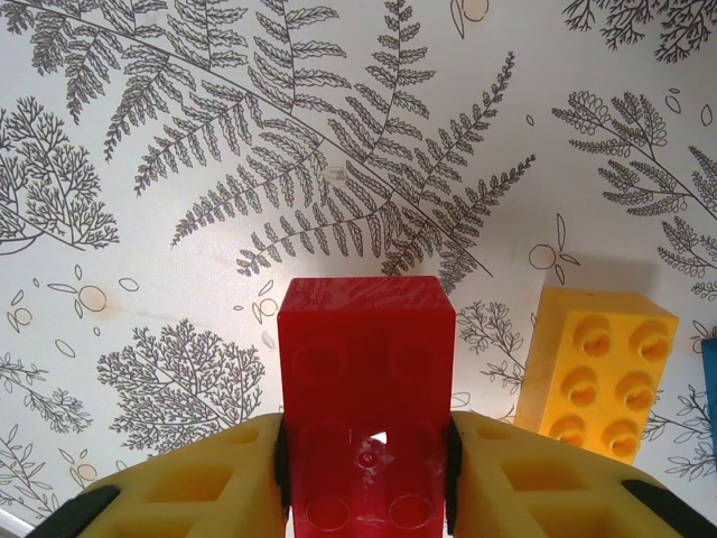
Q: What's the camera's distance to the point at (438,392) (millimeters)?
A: 83 millimeters
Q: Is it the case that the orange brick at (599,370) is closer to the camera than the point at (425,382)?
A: no
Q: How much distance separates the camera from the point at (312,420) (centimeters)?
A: 8.4 centimeters
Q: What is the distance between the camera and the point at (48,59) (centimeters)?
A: 12.0 centimeters
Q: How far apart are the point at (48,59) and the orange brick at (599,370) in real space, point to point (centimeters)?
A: 17.8 centimeters
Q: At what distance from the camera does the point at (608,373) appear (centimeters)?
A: 12.4 centimeters
